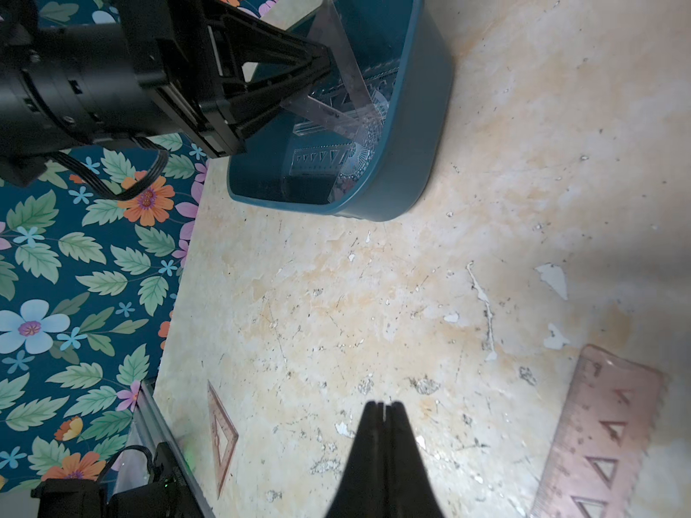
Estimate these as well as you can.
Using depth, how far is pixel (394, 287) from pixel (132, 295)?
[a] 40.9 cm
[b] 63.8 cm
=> [b] 63.8 cm
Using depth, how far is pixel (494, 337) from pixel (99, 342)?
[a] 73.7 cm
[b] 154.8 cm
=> [a] 73.7 cm
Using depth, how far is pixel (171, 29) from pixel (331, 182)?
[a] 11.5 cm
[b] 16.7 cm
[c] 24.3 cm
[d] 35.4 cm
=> [b] 16.7 cm
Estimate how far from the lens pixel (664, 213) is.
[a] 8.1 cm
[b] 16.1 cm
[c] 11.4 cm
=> [c] 11.4 cm
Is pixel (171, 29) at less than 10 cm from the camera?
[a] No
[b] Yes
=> [a] No
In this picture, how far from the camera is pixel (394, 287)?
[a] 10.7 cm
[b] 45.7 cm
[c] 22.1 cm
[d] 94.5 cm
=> [c] 22.1 cm
